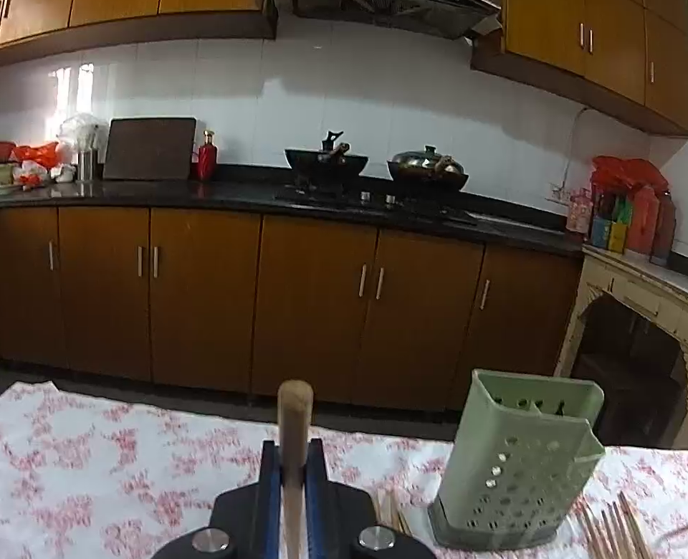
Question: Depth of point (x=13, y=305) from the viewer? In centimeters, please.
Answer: It's 140.4 centimeters away.

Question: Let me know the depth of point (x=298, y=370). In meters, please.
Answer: It's about 1.557 meters away.

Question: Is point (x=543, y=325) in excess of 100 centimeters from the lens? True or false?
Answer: True

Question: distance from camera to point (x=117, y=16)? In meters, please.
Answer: The camera is 1.347 meters from point (x=117, y=16).

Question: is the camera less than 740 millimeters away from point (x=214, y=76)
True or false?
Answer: False

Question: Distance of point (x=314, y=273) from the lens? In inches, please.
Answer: It's roughly 57.4 inches from the lens.

